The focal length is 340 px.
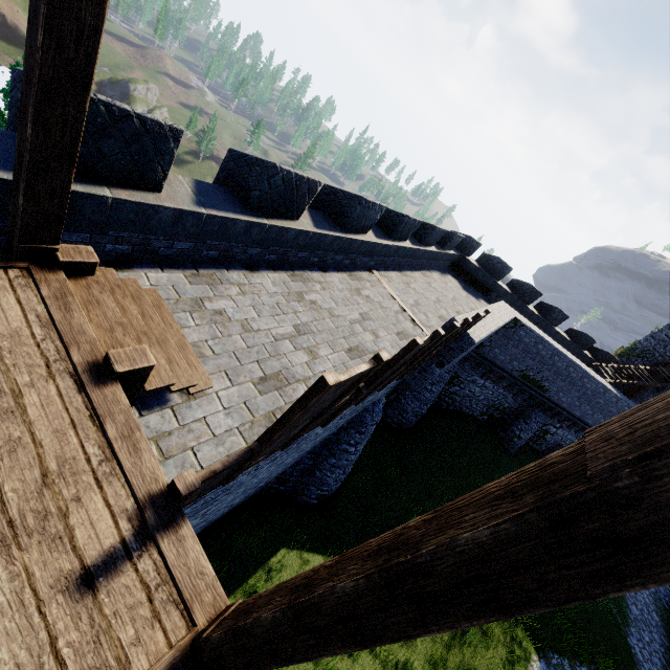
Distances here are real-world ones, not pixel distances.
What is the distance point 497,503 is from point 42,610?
2706 millimetres

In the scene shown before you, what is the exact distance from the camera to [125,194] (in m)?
4.34

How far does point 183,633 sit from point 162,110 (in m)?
94.4

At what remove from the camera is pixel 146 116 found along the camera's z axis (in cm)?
394

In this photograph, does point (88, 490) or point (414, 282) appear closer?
point (88, 490)

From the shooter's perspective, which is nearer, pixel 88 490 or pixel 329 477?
pixel 88 490

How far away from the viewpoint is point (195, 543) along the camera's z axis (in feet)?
8.65

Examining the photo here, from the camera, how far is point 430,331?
35.7 ft

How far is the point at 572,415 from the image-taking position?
21281 mm

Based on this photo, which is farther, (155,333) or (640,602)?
(640,602)

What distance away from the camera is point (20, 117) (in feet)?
8.53

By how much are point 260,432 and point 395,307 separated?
6.85 meters

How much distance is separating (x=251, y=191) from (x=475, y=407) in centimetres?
1998

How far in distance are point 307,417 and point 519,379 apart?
60.9 ft

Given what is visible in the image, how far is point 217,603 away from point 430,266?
15.5 metres

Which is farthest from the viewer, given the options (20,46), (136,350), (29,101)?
(20,46)

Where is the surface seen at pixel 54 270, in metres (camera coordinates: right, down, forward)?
(-2.86, -0.66, 3.42)

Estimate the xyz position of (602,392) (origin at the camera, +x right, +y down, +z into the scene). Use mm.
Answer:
(15794, 3369, 19781)

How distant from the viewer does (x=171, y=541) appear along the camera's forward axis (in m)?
2.55

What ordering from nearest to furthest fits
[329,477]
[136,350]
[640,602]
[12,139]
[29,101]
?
[29,101], [136,350], [12,139], [329,477], [640,602]

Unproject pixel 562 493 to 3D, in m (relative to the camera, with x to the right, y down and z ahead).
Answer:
(0.60, 0.42, 0.88)

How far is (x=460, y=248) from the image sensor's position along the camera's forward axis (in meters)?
18.0

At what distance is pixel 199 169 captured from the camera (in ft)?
234
